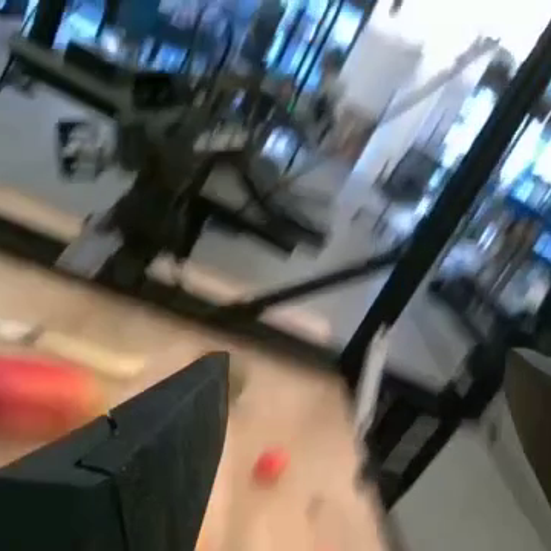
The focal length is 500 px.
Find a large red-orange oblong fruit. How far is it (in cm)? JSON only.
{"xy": [31, 397], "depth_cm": 40.3}
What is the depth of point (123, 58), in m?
1.051
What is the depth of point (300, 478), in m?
0.555
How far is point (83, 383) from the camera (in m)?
0.440
